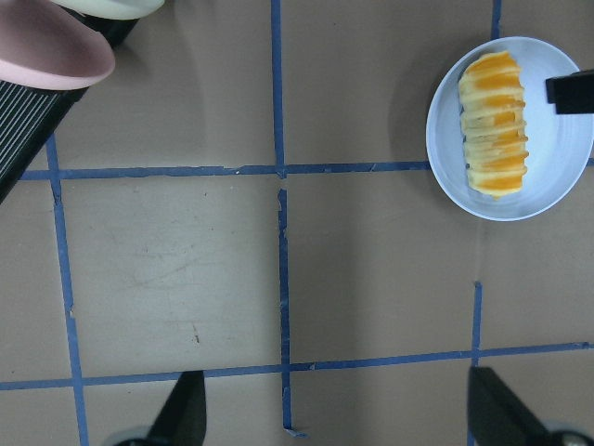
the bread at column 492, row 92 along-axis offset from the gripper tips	11.9 in.
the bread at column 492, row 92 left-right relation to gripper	Right.
